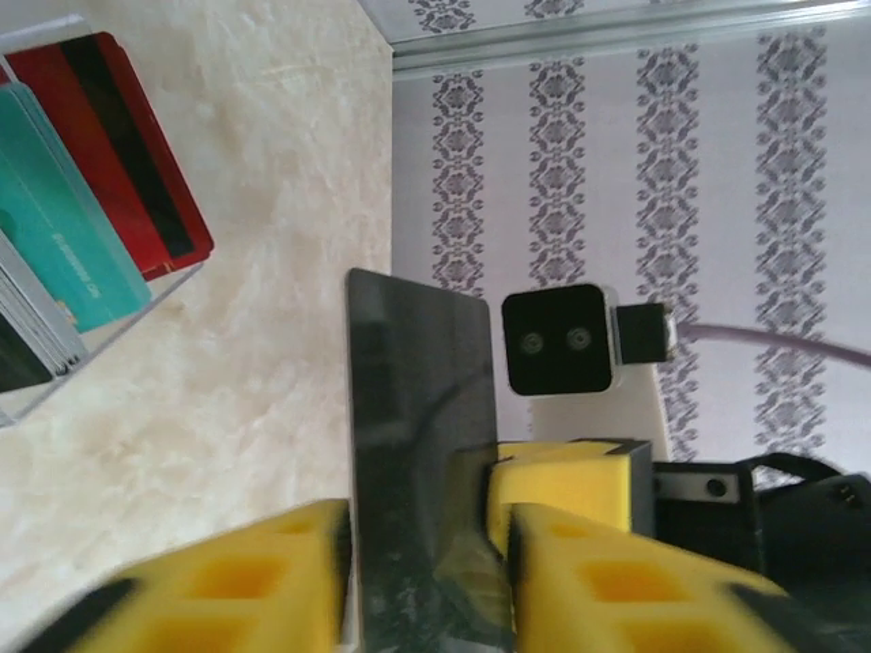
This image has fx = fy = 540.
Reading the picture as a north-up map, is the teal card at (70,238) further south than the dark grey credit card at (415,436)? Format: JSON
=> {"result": "no"}
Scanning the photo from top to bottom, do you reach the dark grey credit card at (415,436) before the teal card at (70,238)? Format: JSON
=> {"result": "no"}
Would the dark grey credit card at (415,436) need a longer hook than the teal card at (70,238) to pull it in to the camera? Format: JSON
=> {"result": "no"}
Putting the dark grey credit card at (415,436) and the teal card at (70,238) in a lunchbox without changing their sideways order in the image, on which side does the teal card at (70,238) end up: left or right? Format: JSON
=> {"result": "left"}
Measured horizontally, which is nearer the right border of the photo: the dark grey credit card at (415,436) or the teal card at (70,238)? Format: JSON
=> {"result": "the dark grey credit card"}
